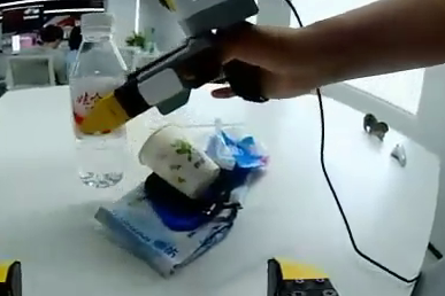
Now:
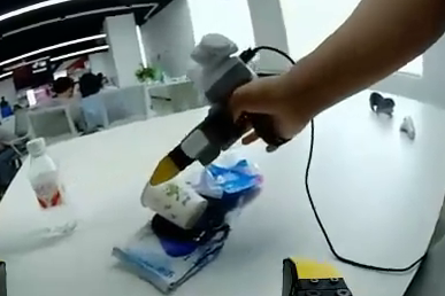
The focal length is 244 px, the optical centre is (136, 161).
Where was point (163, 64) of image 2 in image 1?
[156, 39]
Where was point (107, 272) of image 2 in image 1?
[92, 239]
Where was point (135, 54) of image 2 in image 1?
[129, 22]
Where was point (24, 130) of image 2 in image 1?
[2, 74]
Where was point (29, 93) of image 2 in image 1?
[14, 39]
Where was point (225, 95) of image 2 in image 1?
moved
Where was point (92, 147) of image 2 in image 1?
hidden
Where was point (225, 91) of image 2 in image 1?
moved
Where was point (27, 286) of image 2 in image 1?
out of view
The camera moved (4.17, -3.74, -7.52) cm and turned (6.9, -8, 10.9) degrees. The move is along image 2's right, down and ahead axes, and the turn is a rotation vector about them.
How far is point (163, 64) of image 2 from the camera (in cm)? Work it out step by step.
Match in image 1: (156, 39)
Lens distortion: too large to triangulate
Estimated depth ~ 598.6 cm
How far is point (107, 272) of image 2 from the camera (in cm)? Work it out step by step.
Match in image 1: (92, 239)
Lens distortion: too large to triangulate
Estimated depth ~ 31.7 cm
